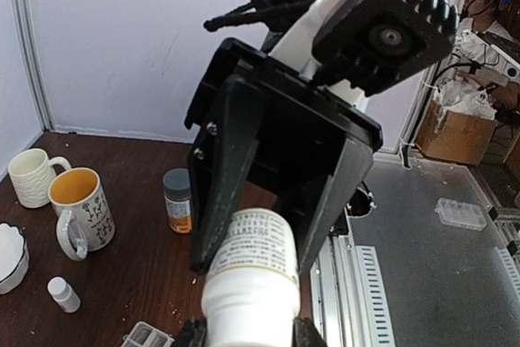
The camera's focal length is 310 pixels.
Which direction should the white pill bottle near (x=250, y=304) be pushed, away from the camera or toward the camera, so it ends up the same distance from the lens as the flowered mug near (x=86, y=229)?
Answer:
away from the camera
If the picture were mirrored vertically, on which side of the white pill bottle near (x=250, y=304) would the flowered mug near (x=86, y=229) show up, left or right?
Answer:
left
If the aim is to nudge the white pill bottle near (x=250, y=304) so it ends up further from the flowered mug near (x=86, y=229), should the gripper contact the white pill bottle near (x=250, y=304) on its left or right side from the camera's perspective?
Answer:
left
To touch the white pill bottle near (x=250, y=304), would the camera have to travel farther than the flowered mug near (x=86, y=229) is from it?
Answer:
no
